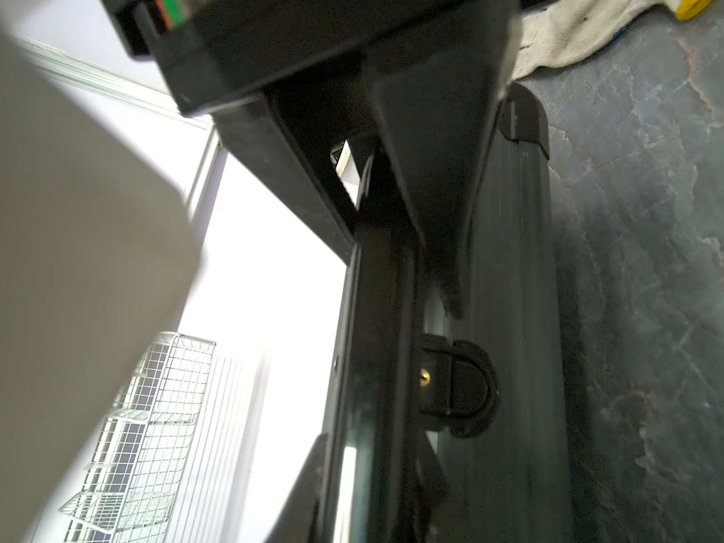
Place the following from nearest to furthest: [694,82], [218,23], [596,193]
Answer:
[218,23]
[694,82]
[596,193]

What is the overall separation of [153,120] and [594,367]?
0.825 metres

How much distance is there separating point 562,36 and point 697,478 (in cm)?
29.0

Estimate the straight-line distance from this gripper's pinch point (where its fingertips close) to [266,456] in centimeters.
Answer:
57.9

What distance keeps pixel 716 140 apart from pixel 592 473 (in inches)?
7.09

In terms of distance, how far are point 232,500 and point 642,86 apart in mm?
728

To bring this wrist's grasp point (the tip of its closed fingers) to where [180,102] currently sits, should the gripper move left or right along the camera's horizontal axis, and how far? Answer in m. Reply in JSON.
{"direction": "left", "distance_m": 0.038}

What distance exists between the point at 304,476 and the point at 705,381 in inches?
7.36

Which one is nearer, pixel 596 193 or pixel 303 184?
pixel 303 184

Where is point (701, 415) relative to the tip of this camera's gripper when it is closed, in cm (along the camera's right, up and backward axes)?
(15.5, -1.3, -4.3)

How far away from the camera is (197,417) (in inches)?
21.26

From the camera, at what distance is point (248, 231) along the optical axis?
0.660 m

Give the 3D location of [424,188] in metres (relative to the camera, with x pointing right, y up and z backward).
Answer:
(0.013, 0.016, -0.062)

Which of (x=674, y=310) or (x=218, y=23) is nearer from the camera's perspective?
(x=218, y=23)

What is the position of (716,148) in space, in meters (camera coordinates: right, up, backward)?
(0.180, 0.058, -0.151)

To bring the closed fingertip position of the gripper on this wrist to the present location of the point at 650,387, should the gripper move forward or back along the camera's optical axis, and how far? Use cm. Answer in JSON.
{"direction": "forward", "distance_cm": 6.3}

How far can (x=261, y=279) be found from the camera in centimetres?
64.4

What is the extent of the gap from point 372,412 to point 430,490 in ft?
0.064

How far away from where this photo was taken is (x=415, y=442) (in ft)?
0.212

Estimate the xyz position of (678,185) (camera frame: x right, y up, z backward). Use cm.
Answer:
(17.3, 4.4, -16.3)

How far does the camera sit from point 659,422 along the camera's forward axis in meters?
0.153

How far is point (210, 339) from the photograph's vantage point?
0.588 metres

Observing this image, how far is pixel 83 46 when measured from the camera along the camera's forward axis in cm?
59.6

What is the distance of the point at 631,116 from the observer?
0.194 metres

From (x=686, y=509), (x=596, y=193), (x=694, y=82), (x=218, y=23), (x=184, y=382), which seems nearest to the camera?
(x=218, y=23)

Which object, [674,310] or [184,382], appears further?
[184,382]

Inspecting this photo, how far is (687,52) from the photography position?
0.559ft
